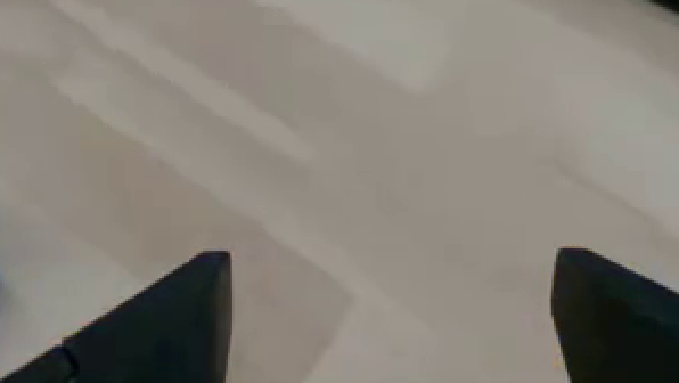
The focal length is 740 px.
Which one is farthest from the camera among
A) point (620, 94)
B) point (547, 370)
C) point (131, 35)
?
point (131, 35)

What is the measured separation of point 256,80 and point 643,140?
17.6 cm

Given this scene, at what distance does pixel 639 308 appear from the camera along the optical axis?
8.4 centimetres

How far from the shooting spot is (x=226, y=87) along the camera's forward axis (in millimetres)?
348

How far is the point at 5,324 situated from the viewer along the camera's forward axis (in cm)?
31.6

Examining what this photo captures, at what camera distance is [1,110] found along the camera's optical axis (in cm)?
35.1

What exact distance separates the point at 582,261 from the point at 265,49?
272 mm

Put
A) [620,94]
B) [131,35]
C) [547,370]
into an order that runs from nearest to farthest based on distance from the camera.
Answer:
1. [547,370]
2. [620,94]
3. [131,35]

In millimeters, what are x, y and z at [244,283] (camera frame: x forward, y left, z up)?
(316, 40, -39)

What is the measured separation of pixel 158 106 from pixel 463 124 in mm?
142

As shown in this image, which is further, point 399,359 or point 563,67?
point 563,67

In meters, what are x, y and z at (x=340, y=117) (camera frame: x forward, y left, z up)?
(0.339, 0.000, 0.034)

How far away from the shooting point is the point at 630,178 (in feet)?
1.04

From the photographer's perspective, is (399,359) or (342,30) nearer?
(399,359)

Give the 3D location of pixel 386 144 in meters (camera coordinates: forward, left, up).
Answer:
(0.332, -0.021, 0.021)

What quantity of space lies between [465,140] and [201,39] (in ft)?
0.45

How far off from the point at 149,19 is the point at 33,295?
14.3 cm

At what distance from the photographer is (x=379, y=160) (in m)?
0.33

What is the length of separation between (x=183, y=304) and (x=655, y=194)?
0.902 ft

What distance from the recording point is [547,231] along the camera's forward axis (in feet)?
1.03

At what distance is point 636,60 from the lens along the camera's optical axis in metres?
0.34

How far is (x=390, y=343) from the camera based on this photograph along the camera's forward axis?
303 millimetres

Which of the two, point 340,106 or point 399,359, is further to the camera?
point 340,106
